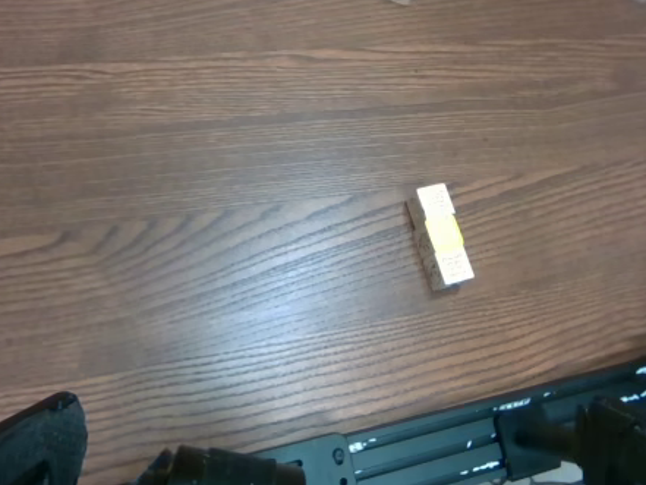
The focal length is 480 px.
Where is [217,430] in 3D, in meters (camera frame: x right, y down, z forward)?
(-0.082, 0.147, 0.368)

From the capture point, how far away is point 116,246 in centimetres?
39.5

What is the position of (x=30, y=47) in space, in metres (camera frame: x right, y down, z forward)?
(-0.267, -0.177, 0.434)

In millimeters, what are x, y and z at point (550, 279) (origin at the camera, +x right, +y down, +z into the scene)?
(223, 36, 464)

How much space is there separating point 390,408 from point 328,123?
270mm

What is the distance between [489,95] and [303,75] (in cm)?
20.4

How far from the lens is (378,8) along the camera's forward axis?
20.67 inches

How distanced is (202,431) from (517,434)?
0.254 metres

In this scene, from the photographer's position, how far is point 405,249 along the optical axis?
445 millimetres

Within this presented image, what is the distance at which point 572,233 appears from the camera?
48.5cm

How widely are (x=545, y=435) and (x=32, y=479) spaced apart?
0.374 meters

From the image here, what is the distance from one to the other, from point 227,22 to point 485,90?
28.1cm

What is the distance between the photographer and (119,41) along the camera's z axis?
453mm

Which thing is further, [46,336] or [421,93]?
[421,93]

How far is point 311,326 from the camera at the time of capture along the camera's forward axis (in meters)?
0.407

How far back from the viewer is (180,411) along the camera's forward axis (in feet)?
1.206

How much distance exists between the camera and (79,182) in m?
0.406

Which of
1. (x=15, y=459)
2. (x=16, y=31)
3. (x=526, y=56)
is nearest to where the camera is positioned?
(x=15, y=459)

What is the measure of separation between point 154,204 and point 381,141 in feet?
0.732

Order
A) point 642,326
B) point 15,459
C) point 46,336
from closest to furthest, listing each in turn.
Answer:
point 15,459 < point 46,336 < point 642,326

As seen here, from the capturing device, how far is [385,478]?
1.194 feet

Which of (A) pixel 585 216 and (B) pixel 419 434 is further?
(A) pixel 585 216

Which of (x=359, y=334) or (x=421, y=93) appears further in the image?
(x=421, y=93)
